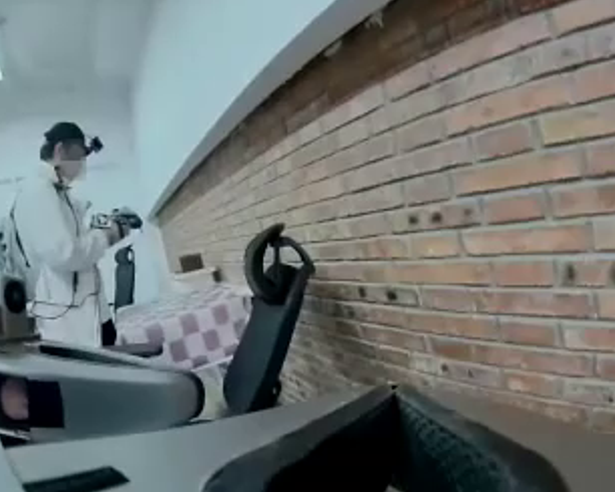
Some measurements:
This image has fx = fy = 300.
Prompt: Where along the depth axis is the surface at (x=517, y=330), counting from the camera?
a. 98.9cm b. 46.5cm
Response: b

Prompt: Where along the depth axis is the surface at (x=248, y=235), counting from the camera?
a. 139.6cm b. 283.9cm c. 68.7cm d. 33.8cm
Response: a

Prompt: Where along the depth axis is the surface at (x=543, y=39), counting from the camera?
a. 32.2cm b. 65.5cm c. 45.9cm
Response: a

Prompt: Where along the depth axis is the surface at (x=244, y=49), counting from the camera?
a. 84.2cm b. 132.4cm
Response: a

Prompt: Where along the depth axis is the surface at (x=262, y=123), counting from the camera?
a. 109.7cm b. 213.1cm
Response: a

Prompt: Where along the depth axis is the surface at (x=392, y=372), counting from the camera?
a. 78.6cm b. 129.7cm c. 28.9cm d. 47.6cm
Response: a

